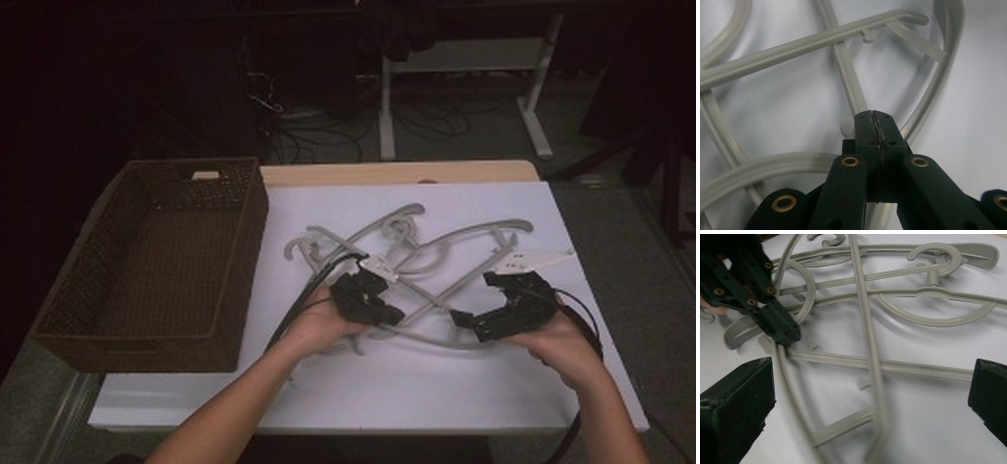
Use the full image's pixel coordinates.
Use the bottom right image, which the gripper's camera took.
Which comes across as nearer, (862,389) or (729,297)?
(729,297)

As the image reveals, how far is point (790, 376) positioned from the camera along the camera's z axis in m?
0.207

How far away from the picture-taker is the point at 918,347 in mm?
215

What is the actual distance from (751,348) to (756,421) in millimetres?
180

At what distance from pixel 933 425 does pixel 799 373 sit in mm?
131

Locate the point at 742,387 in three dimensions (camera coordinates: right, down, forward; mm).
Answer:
(-34, 12, 63)

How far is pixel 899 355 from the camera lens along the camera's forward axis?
0.694 feet

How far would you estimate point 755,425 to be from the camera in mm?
71

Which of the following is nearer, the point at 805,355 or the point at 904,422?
the point at 904,422

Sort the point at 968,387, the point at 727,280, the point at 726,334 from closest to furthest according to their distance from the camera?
the point at 727,280, the point at 968,387, the point at 726,334

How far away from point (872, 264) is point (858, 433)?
235 millimetres

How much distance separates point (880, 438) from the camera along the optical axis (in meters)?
0.165

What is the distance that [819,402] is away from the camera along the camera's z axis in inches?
7.44

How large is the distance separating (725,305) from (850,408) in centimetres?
13.2

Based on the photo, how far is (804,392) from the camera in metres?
0.195

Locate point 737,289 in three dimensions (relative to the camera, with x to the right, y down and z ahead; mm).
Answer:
(-90, -46, 159)

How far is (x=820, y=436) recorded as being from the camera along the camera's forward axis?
0.170m
